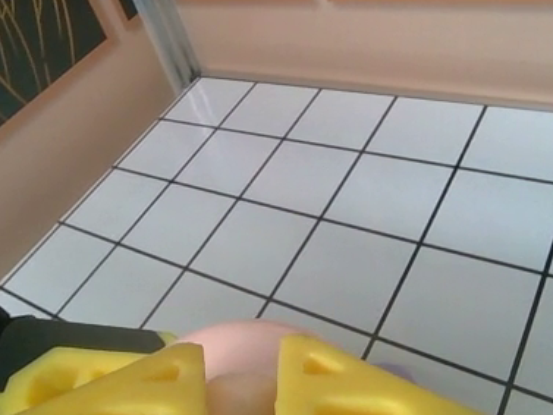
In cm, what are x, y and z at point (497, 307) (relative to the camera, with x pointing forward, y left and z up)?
(46.4, -16.8, -7.5)

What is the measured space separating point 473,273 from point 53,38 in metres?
0.551

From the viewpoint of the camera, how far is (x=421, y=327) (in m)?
0.468

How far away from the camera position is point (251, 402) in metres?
0.092

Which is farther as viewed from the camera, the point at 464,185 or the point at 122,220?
the point at 122,220

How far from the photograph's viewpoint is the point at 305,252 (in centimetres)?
55.1

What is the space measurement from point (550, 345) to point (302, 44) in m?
0.464

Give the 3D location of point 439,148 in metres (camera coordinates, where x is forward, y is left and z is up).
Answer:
(0.601, -0.165, 0.060)

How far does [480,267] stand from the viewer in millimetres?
493

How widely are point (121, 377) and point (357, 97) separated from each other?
0.648 m

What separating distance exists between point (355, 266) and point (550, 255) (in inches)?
6.10

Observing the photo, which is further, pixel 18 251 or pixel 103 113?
pixel 103 113

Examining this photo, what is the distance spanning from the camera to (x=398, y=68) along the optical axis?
69.4cm

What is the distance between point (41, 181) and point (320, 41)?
398 mm

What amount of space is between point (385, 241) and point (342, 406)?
472 mm

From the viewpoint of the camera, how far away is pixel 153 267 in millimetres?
589

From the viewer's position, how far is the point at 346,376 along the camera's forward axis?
0.079 meters

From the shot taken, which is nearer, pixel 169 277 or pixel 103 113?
pixel 169 277

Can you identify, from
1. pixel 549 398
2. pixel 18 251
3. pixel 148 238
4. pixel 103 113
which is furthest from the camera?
pixel 103 113

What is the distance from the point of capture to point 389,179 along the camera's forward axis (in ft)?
1.931

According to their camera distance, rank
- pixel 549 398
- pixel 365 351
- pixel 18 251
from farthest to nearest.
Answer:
1. pixel 18 251
2. pixel 365 351
3. pixel 549 398

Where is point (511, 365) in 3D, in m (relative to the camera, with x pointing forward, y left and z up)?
(0.431, -0.164, -0.110)

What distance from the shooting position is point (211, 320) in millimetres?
524
